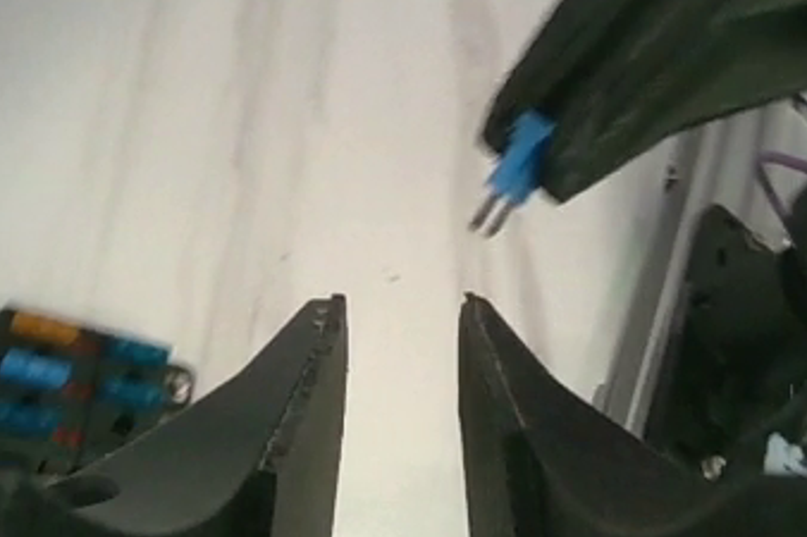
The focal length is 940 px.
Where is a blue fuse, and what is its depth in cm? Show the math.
Location: (32, 371)
Endpoints: (2, 363), (66, 379)
Span in the image = √((66 − 2)² + (379 − 363)²) = 66 px
Physical span ≈ 1.9 cm
Distance = focal length × physical span / span in the image = 940 × 1.9 / 66 = 27.1 cm
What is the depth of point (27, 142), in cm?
34.6
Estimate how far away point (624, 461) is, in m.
0.082
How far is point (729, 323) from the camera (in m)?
0.497
